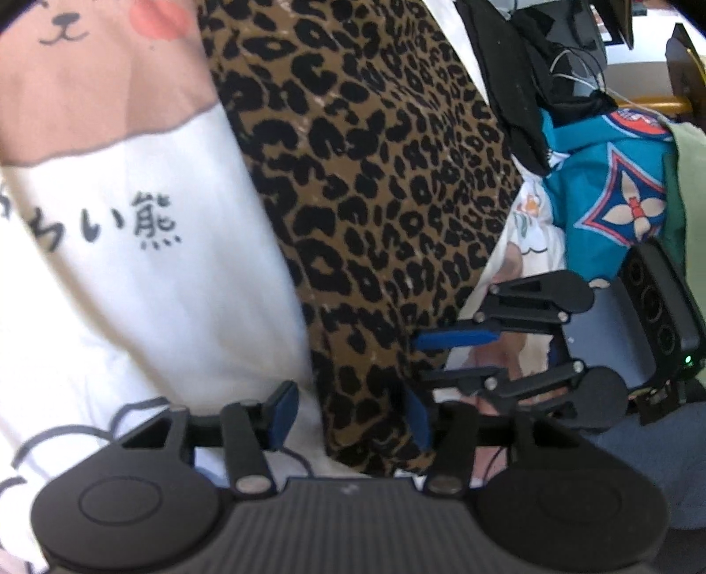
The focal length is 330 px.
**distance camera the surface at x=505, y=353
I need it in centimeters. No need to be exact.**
33 centimeters

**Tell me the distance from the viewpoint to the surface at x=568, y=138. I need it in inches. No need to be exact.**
16 inches

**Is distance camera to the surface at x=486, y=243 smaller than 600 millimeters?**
yep

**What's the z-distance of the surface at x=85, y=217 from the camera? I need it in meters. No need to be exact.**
0.09 meters

